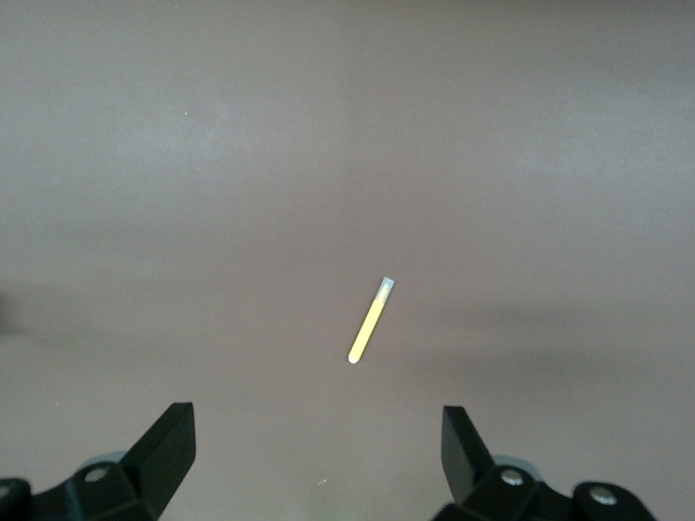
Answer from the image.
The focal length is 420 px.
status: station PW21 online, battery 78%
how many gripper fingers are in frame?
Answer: There are two gripper fingers in frame.
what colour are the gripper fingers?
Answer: Black.
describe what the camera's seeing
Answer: A thin yellow stick-like object with a pale end lies on a plain grey surface, with two black gripper fingers at the bottom of the view.
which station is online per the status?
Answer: Station PW21 is online.
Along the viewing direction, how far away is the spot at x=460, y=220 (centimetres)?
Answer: about 57.8 centimeters
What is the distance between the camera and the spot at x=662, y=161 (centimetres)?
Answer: about 56.3 centimeters
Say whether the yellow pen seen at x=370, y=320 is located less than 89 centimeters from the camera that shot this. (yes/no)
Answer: yes
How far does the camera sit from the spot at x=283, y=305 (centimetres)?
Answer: about 59.8 centimeters
